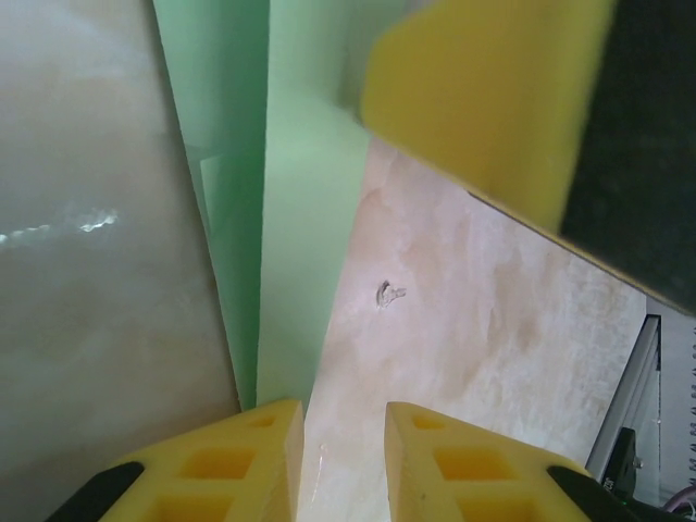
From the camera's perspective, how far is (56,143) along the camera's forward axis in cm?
6.4

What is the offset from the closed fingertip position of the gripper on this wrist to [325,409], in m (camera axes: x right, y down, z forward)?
(-0.005, 0.003, 0.016)

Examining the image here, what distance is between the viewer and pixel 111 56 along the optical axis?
0.069m

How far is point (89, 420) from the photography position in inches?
2.74

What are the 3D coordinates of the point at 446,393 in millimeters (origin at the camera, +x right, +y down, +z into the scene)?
(38, 47, 155)

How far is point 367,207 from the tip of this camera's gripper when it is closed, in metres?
0.056

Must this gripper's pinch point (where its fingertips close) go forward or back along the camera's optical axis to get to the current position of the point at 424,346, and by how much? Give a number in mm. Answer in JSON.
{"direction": "forward", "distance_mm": 49}

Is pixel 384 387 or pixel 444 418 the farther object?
pixel 384 387

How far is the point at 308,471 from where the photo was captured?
107mm

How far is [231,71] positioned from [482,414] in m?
0.163

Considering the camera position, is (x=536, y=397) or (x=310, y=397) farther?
(x=536, y=397)

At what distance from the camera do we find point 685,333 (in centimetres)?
54.7

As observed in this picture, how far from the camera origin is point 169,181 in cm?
7.7

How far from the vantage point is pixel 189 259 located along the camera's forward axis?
81 millimetres

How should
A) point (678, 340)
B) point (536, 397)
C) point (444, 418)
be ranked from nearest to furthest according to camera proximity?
point (444, 418) < point (536, 397) < point (678, 340)

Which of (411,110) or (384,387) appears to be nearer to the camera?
(411,110)

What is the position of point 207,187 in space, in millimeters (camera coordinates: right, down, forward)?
(-23, -13, 73)

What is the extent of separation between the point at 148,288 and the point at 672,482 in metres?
0.814

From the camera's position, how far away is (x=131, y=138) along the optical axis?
0.072 metres

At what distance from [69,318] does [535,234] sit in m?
0.204

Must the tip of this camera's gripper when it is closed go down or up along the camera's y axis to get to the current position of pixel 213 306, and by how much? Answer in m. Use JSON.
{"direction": "up", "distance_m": 0.026}

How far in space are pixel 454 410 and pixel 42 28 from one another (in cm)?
15.8

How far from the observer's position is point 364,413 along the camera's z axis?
0.121m

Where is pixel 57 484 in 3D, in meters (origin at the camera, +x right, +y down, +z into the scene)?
(-0.045, 0.035, 0.067)

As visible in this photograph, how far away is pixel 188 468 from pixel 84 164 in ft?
0.167

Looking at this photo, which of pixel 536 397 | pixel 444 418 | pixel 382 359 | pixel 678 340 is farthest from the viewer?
pixel 678 340

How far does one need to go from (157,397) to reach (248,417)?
0.056ft
